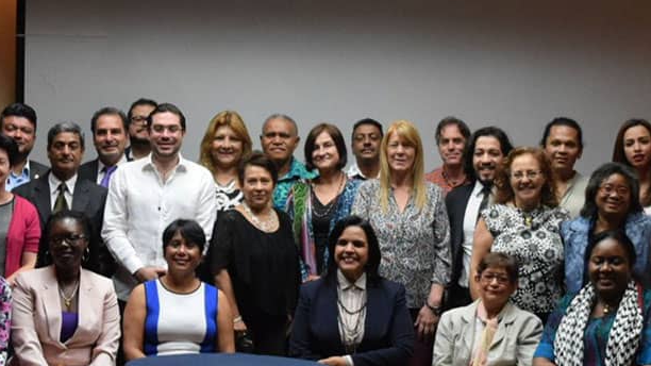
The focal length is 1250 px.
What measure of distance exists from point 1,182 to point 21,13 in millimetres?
1981

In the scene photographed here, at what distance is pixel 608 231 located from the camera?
444cm

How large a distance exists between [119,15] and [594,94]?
8.55ft

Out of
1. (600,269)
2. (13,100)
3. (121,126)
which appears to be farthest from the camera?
(13,100)

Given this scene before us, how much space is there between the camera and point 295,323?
4769 millimetres

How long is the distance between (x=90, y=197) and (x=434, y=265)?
152cm

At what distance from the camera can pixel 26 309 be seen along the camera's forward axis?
452 cm

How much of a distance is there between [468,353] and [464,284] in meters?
0.86

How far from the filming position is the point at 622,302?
13.6 ft

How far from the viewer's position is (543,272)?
4.84 meters

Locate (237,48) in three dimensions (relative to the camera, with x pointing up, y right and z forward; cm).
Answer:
(73, -48, 683)

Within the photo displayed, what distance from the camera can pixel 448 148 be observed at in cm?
567

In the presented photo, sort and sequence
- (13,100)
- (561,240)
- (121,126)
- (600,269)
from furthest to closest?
(13,100), (121,126), (561,240), (600,269)

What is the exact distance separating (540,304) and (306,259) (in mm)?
1055

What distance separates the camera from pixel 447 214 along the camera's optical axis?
17.4 ft

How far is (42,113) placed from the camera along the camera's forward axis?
265 inches

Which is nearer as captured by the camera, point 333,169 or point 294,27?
point 333,169

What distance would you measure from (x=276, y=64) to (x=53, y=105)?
1.21m

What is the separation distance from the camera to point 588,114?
6867 mm

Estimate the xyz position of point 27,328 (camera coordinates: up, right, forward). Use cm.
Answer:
(-52, -107, 450)

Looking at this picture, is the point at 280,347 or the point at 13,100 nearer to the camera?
the point at 280,347

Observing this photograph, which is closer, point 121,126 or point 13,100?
point 121,126

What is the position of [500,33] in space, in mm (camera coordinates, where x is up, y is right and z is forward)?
(814, 954, 6873)
